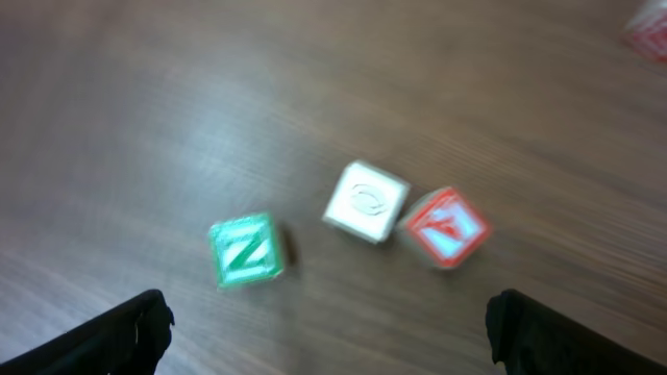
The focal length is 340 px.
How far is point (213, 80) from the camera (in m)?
0.202
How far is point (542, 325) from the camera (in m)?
0.076
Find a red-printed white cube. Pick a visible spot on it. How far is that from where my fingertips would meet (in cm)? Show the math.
Where the fingertips would meet: pixel (330, 308), depth ~ 9.5 cm
Red-printed white cube: pixel (445, 229), depth ~ 16.1 cm
Forward = object depth - fingertip depth = 16.1 - 9.5 = 6.6 cm
Right of the fingertips ~ 5.4 cm
Down from the fingertips ~ -1.4 cm
Straight-line distance = sqrt(forward**2 + right**2 + down**2) = sqrt(6.6**2 + 5.4**2 + (-1.4)**2) = 8.6 cm
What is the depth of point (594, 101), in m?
0.208
